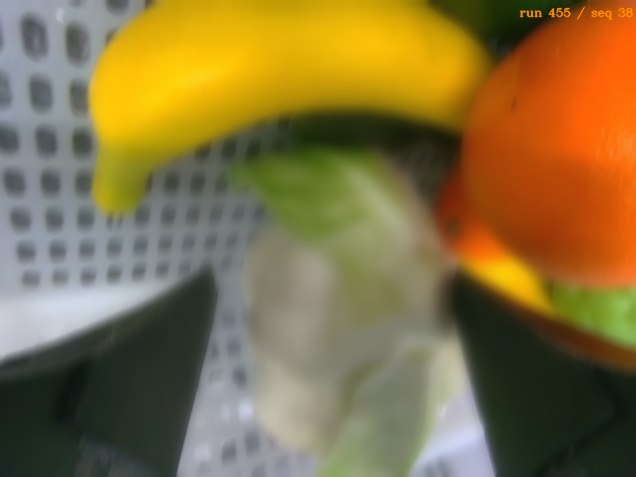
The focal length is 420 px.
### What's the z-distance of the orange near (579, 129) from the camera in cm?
9.1

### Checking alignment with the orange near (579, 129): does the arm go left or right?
right

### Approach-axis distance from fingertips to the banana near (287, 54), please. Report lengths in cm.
1.5

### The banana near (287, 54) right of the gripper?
no

